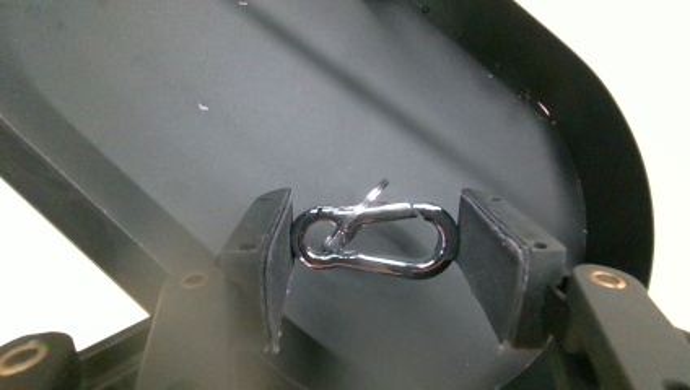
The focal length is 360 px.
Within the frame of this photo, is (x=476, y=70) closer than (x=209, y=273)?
No

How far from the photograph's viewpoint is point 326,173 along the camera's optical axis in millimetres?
142

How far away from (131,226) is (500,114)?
15.5 cm

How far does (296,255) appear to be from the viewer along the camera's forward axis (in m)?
0.100

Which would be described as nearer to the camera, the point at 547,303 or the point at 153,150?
the point at 547,303

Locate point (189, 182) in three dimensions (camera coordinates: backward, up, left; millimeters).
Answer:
(-139, 5, 61)

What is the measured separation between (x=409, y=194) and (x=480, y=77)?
59 mm

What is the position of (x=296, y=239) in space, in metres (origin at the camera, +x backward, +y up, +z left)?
(-0.099, -0.013, 0.013)

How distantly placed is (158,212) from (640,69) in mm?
209

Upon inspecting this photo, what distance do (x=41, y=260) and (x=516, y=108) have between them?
0.198m

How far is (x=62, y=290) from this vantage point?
0.133 metres

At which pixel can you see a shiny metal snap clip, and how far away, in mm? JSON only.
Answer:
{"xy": [375, 238], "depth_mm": 135}

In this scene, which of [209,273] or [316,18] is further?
[316,18]

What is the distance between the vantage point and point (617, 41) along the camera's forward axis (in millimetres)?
151

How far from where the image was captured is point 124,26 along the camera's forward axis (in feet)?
0.480

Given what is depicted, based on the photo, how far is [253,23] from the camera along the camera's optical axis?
14.8 cm

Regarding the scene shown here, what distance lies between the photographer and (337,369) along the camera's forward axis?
0.133 m

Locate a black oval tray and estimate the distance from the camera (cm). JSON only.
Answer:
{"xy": [606, 171], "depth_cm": 13.0}

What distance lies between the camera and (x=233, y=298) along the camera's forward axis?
0.225ft
